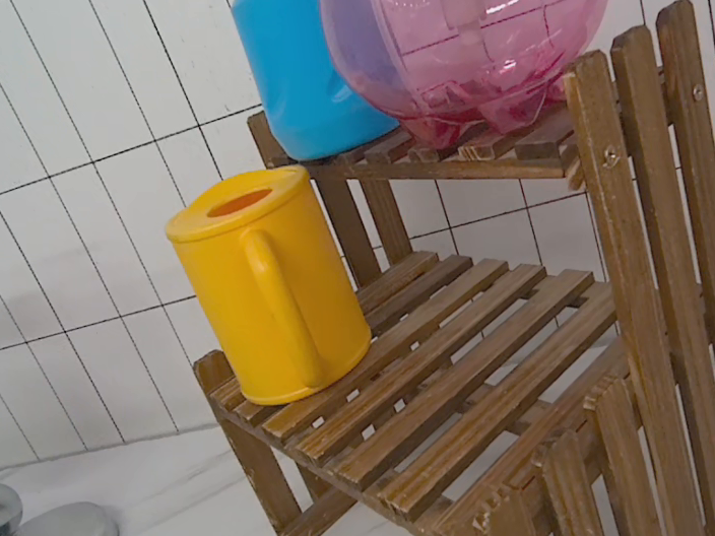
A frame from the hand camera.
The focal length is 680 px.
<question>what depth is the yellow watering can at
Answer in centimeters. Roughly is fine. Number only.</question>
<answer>39</answer>
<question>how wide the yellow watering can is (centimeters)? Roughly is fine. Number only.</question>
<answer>9</answer>
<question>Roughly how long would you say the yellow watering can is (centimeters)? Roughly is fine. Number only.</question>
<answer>14</answer>
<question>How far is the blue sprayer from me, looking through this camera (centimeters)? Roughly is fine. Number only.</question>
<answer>41</answer>
